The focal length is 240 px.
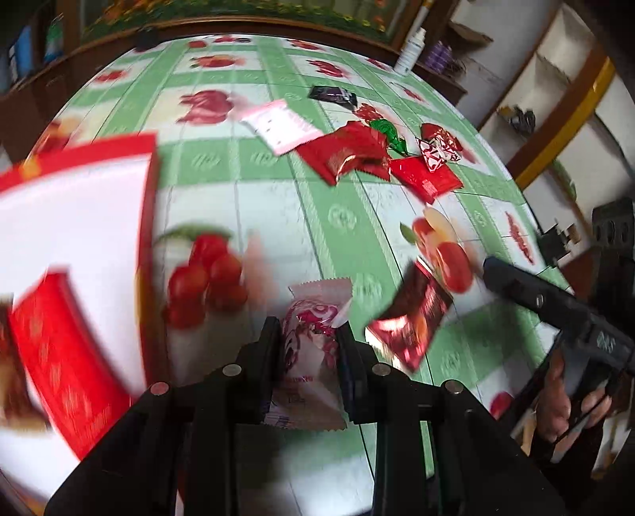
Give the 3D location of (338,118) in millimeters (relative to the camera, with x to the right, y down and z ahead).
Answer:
(39, -168, 254)

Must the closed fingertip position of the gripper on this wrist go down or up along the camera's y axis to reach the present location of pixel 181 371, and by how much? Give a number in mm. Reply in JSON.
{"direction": "down", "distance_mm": 23}

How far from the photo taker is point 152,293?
118 millimetres

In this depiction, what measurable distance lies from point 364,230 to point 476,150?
408 mm

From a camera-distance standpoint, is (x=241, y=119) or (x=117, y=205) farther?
(x=241, y=119)

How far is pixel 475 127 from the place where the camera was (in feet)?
3.880

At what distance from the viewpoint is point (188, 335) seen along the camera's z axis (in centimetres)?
11.5

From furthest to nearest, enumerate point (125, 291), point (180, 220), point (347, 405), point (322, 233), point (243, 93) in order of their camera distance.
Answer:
point (243, 93) > point (322, 233) > point (180, 220) > point (125, 291) > point (347, 405)

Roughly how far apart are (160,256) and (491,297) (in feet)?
0.918

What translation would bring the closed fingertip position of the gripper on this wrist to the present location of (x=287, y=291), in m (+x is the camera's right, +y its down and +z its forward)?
(-0.010, -0.017, 0.010)

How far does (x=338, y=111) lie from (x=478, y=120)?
5.322 feet

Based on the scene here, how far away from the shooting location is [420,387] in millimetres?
71

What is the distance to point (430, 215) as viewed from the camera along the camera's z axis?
0.694 ft

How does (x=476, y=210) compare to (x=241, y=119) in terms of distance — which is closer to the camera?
(x=241, y=119)

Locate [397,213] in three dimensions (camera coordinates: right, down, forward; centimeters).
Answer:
(7.9, -4.0, 19.8)

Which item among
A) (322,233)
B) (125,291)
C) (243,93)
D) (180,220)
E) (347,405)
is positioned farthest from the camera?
(243,93)

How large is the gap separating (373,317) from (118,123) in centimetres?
30.6

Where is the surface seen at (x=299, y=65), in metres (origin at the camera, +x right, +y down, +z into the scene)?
(-0.011, -0.347, 0.334)

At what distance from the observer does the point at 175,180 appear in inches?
6.20

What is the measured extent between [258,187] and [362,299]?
0.107 meters

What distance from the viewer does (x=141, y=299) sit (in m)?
0.093

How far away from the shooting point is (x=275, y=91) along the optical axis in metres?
0.256

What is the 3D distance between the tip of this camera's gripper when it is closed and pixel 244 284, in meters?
0.041

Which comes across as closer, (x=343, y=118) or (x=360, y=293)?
(x=360, y=293)

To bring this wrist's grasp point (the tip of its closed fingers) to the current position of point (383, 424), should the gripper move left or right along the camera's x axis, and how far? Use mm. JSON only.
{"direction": "right", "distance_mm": 23}

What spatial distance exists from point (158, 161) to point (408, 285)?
208 millimetres

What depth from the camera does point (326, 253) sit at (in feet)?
0.525
